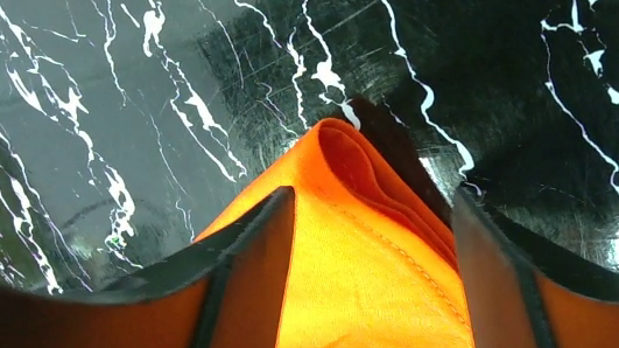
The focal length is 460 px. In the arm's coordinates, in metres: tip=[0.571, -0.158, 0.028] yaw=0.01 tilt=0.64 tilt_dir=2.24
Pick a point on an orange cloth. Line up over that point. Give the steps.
Orange cloth: pixel (374, 336)
Where the gripper would land: (373, 192)
Offset right in the image ≈ -0.002 m
Offset up in the image ≈ -0.064 m
Image right, in the arm's axes = (cos(yaw), sin(yaw)) = (cos(0.01), sin(0.01)) = (1.000, 0.010)
Image up, in the arm's axes = (-sin(yaw), cos(yaw)) = (-0.010, 1.000)
Move = offset right × image right + offset up × image up = -0.002 × (1.000, 0.010) + (-0.064) × (-0.010, 1.000) = (-0.001, -0.064) m
Goal = tip + move = (0.571, -0.158) + (-0.001, -0.064) = (0.570, -0.222) m
Length of the move = √((-0.001)² + (-0.064)²) = 0.064 m
Already lined up (within 0.02 m)? 0.064 ≥ 0.02, so no
